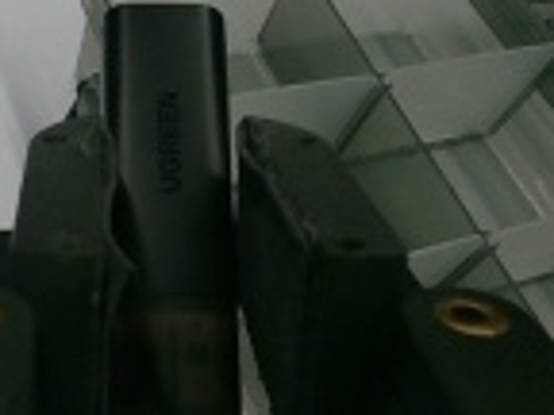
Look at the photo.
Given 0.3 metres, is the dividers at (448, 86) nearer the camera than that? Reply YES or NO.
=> YES
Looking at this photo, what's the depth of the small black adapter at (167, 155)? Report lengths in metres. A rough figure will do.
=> 0.09 metres
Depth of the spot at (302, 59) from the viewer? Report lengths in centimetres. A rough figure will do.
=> 25 centimetres
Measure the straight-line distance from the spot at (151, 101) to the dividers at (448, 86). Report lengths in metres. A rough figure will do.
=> 0.16 metres
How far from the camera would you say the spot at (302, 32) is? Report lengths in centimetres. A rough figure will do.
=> 25 centimetres
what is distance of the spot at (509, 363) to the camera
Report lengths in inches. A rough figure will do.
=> 3 inches
